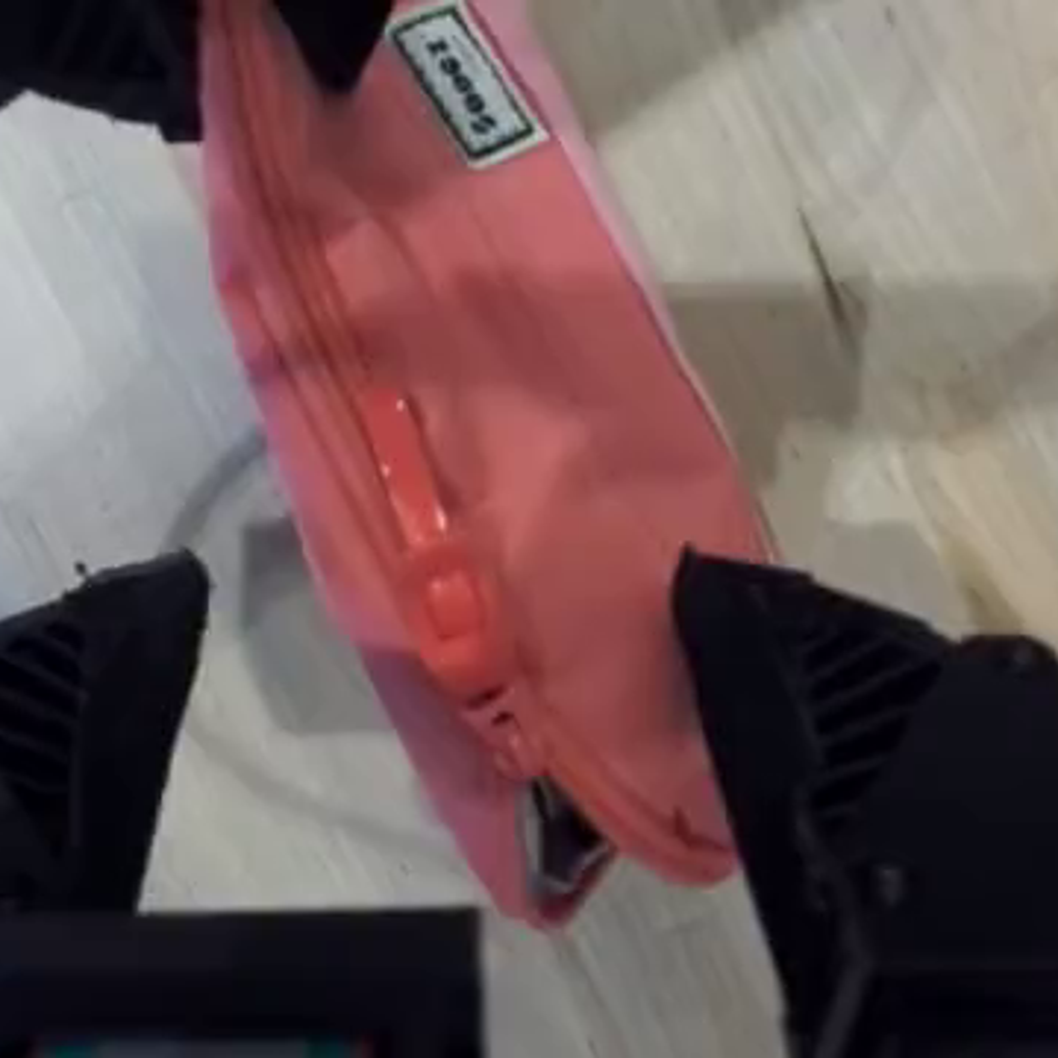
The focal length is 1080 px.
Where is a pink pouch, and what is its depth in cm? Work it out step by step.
Location: (509, 468)
Opposite edges: (326, 95), (695, 882)
Apparent size = √((695 − 326)² + (882 − 95)²) = 869 px
Real size ≈ 16.7 cm
Distance = focal length × real size ÷ apparent size = 1080 × 16.7 ÷ 869 = 20.8 cm
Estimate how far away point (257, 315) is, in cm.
19.9
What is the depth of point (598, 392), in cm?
22.4
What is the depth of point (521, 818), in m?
0.209
